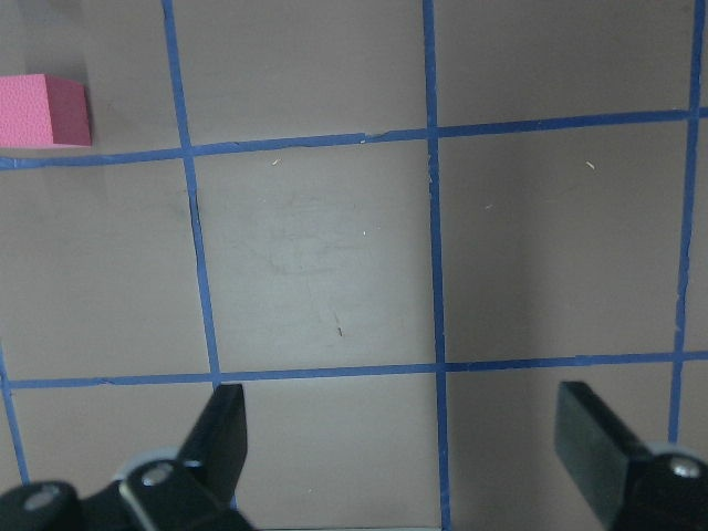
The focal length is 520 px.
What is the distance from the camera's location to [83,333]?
21.79 inches

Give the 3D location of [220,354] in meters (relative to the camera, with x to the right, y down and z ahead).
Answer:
(-0.152, 0.097, 0.551)

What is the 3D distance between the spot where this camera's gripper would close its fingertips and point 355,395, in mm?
407

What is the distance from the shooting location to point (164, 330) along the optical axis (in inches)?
21.59

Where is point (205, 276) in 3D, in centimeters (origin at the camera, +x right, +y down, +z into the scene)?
(-16.3, 1.3, 53.3)

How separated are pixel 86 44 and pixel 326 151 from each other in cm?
24.8

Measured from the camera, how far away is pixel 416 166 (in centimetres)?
49.8

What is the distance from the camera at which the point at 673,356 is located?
52.6 cm

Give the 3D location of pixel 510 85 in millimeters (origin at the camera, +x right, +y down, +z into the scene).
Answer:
(136, -164, 478)

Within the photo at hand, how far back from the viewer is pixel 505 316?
1.724ft

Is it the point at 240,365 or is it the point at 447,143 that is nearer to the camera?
the point at 447,143

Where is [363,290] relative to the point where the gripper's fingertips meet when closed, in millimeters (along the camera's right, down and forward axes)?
(-11, -11, 368)

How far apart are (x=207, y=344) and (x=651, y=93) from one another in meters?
0.499

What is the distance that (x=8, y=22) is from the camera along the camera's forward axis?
48.8 centimetres

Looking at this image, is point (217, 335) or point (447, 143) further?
point (217, 335)

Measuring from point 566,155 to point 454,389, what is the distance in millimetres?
261

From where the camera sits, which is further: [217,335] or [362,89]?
[217,335]

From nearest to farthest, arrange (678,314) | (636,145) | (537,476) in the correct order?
(636,145)
(678,314)
(537,476)

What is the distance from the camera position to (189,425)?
0.571 m

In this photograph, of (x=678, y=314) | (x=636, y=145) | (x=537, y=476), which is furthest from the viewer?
(x=537, y=476)

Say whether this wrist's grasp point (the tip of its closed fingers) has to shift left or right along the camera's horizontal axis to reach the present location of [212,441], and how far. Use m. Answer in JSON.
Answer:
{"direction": "left", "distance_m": 0.044}

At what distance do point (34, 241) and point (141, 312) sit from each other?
0.426 ft

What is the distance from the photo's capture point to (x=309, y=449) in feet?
1.869

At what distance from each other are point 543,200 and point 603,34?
6.11 inches

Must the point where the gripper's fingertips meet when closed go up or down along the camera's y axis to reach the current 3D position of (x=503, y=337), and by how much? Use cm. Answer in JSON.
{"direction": "down", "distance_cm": 3.8}

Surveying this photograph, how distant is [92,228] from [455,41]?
40.1 centimetres

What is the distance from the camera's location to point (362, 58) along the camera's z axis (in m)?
0.479
